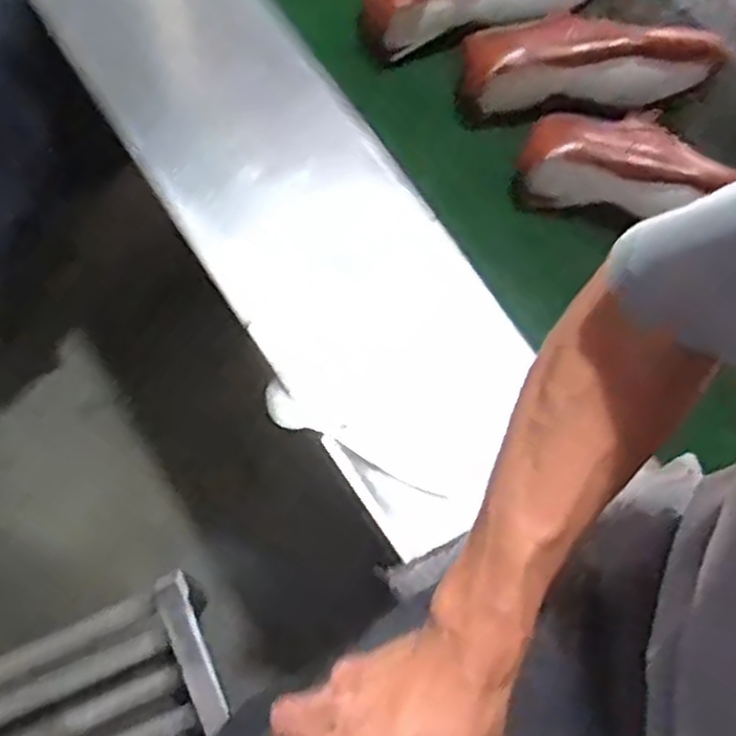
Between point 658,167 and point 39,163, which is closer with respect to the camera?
point 658,167

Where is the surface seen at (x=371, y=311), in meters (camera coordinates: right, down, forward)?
(0.003, -0.055, 0.771)

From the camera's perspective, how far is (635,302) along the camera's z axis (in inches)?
14.82

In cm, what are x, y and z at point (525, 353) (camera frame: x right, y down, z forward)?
(15.4, -1.3, 76.7)

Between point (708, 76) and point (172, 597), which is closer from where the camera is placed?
point (708, 76)

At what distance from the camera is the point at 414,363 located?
0.768m

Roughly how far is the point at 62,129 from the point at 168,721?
2.650 ft

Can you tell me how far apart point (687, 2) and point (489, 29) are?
24.8 centimetres

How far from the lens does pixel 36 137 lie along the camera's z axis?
980mm

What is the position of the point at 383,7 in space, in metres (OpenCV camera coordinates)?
(0.015, -0.398, 0.891)

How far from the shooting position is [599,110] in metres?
0.877

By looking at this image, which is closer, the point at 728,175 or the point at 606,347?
the point at 606,347

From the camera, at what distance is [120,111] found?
0.829 meters

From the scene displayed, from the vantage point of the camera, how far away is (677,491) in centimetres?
63.7

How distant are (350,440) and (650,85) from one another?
1.681 feet

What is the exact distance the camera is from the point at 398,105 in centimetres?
90.9

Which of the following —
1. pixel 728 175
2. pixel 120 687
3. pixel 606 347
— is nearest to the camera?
pixel 606 347

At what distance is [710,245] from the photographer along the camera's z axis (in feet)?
1.093

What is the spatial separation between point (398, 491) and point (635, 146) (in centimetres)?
42.0

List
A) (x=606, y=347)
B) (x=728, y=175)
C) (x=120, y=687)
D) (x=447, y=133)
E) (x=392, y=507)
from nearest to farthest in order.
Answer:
1. (x=606, y=347)
2. (x=392, y=507)
3. (x=728, y=175)
4. (x=447, y=133)
5. (x=120, y=687)

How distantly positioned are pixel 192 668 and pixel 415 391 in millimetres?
562

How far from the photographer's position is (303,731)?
433mm

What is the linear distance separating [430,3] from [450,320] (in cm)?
36.4
